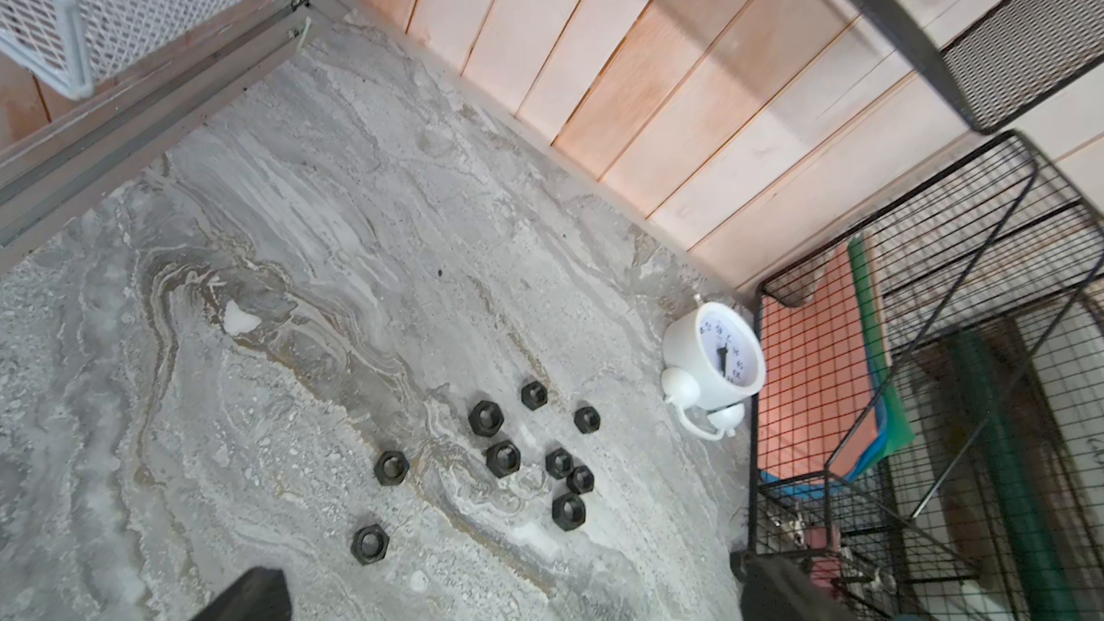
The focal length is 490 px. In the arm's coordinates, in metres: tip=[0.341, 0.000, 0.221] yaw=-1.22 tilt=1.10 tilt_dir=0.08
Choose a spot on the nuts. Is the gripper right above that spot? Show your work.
Nuts: at (501, 458)
Going straight down, the gripper lands at: (331, 612)
Error right in the image ≈ 0.094 m
Error up in the image ≈ 0.084 m
Image right, in the arm's axes = (cos(yaw), sin(yaw)) = (cos(-1.22), sin(-1.22)) = (0.344, -0.939)
Image up, in the arm's axes = (-sin(yaw), cos(yaw)) = (0.939, 0.344)
Move = error right * image right + error up * image up = 0.094 * (0.344, -0.939) + 0.084 * (0.939, 0.344) = (0.111, -0.059) m
Goal = tip + move = (0.341, 0.000) + (0.111, -0.059) = (0.452, -0.059) m
Distance to move = sqrt(0.111^2 + (-0.059)^2) = 0.126 m
Lined up (within 0.02 m)? 0.126 >= 0.02, so no
